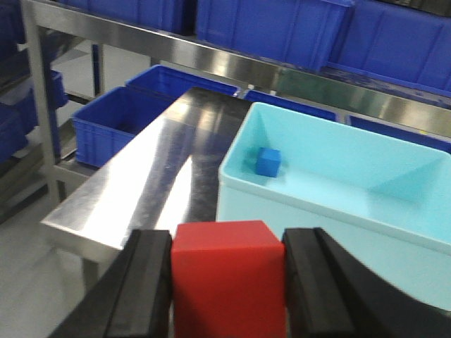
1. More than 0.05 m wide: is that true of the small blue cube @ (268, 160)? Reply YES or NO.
NO
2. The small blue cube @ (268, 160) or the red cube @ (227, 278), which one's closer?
red cube
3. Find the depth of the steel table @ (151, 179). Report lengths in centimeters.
52
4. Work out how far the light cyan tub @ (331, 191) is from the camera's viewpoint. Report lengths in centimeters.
57
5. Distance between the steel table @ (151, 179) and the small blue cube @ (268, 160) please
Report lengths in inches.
7
